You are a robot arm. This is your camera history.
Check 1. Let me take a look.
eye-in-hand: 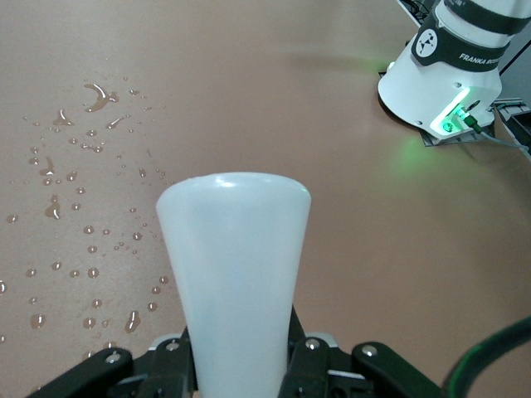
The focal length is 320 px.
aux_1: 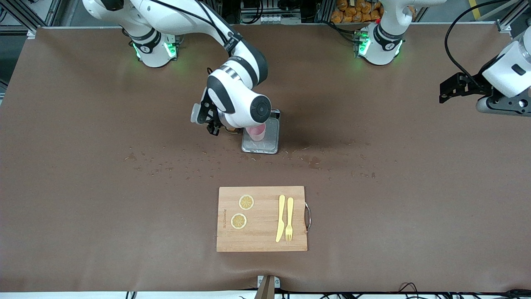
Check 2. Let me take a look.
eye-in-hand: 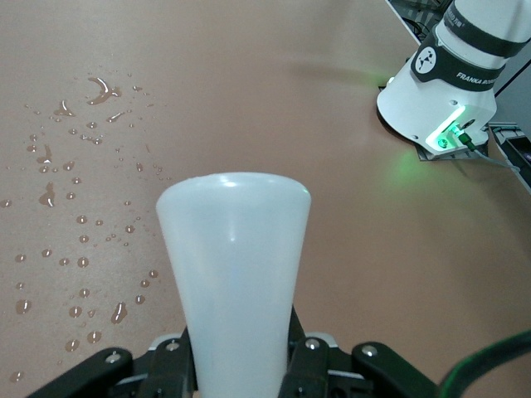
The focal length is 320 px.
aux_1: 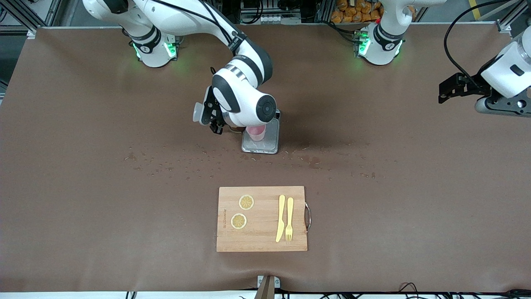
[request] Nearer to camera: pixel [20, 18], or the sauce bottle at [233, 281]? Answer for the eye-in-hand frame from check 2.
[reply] The sauce bottle at [233, 281]
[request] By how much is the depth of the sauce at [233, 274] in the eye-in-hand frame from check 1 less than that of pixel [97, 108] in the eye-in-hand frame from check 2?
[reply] 30.0 centimeters
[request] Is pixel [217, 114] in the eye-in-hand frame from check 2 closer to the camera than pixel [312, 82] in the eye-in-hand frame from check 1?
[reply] Yep
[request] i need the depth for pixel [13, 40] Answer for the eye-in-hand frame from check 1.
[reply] 46.4 centimeters
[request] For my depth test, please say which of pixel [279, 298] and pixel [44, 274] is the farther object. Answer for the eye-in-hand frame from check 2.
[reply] Pixel [44, 274]
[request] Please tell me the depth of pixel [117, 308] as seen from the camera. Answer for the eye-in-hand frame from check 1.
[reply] 30.8 centimeters
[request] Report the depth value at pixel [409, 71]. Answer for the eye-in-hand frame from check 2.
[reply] 50.1 centimeters
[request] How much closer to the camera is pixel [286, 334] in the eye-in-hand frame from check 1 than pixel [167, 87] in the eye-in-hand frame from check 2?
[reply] 34.3 centimeters
